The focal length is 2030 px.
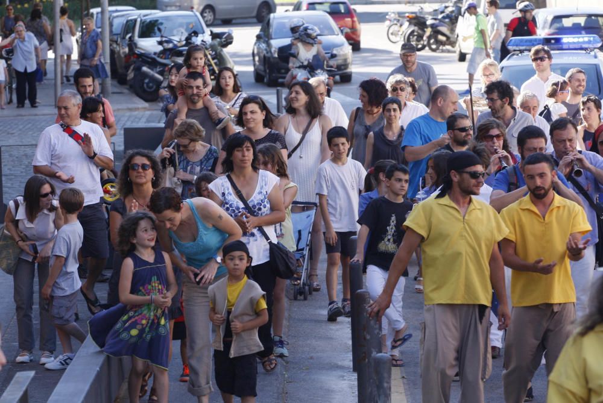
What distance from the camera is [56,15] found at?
40875mm

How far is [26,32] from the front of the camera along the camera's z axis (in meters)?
43.5

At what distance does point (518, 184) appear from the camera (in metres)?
14.7

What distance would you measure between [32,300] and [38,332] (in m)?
0.64

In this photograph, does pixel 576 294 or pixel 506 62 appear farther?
pixel 506 62

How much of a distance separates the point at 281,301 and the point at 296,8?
51164 millimetres

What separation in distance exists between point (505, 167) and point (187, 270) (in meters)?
3.49

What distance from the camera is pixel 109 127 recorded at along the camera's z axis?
809 inches

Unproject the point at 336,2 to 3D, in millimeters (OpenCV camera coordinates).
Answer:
(1146, -6465, 66000)

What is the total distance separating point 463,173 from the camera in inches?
478

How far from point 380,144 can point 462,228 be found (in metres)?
7.72

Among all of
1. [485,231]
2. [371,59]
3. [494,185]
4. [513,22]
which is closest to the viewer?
[485,231]

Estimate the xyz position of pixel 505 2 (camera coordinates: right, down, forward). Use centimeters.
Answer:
(649, -636, 6475)

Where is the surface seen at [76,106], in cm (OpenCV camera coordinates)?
(-196, -83, 1772)

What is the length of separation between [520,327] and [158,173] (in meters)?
3.52

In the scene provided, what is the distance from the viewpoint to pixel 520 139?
1478cm

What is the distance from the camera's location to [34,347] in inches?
654

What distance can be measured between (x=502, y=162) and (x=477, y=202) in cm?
380

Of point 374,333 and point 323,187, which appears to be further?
point 323,187

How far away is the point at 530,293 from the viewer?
12648mm

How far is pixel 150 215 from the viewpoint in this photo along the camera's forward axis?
43.6ft

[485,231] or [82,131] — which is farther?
[82,131]

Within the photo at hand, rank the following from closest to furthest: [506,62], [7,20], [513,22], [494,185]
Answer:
[494,185], [506,62], [513,22], [7,20]
